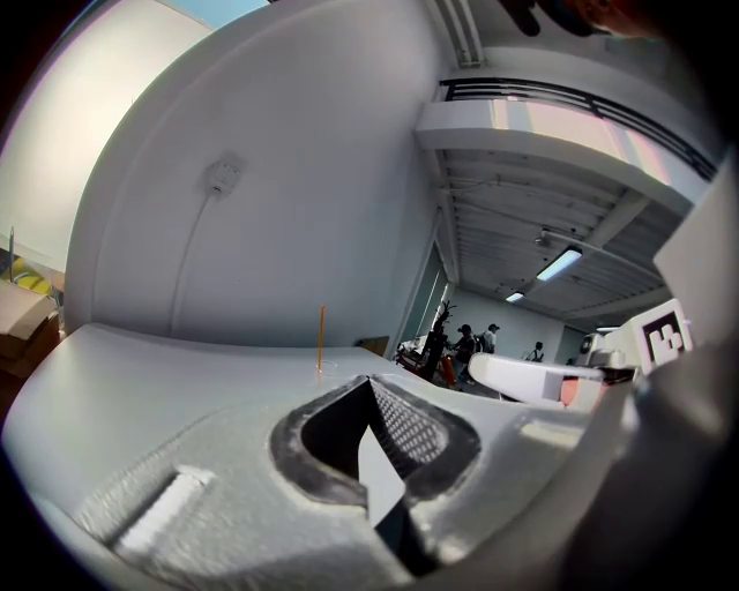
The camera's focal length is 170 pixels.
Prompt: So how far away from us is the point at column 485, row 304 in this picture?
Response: about 13.6 feet

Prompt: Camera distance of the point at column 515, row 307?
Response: about 12.5 feet

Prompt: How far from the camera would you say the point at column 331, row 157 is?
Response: about 2.1 feet

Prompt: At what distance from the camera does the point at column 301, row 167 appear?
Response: about 1.9 feet

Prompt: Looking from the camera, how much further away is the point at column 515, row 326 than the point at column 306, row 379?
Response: about 10.7 feet

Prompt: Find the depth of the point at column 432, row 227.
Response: about 6.5 feet

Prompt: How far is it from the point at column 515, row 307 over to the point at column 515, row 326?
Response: about 1.6 feet

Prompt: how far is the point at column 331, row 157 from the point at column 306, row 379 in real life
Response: about 2.9 feet

